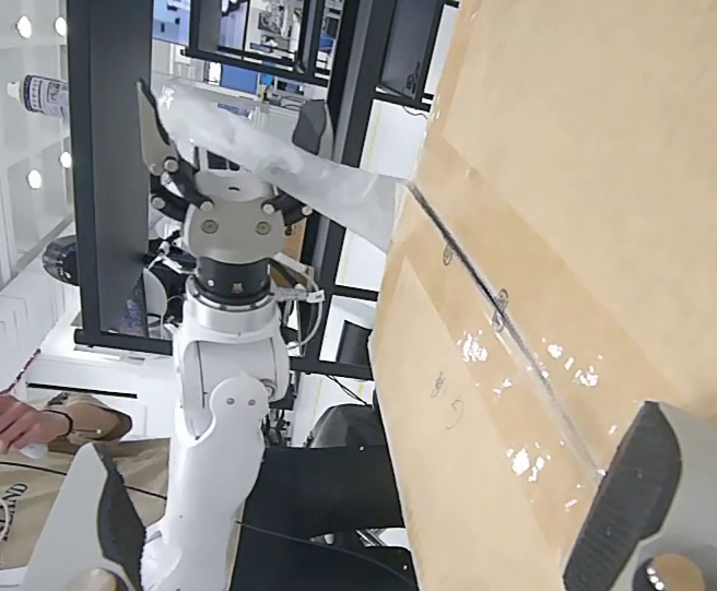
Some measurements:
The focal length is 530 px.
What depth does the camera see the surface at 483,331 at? About 19.8 cm.
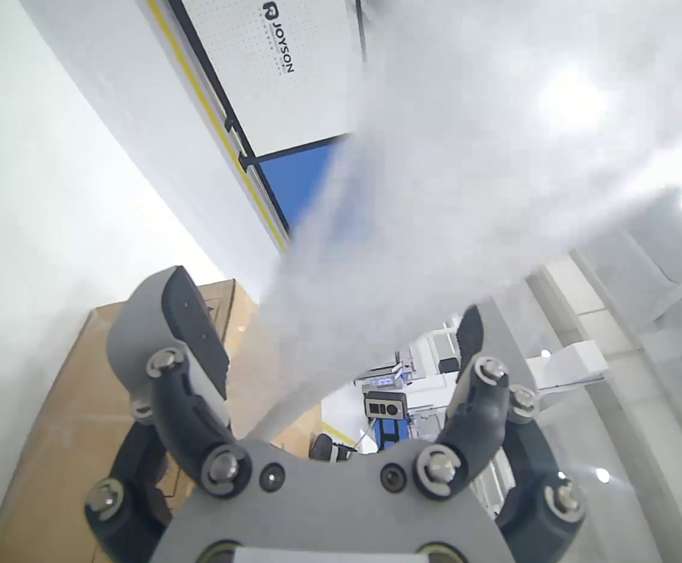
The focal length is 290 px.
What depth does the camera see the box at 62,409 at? About 21.6 cm.
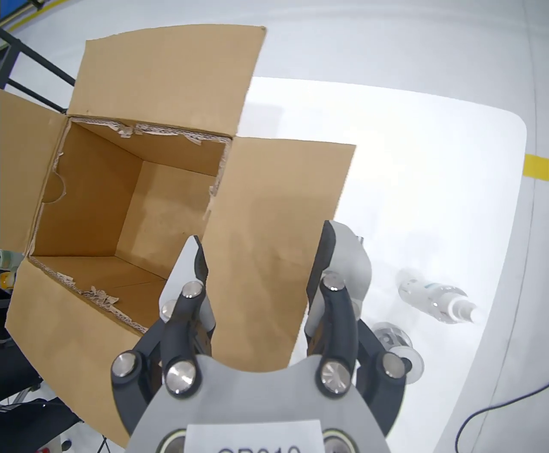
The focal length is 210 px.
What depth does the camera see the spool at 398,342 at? About 24.9 cm.
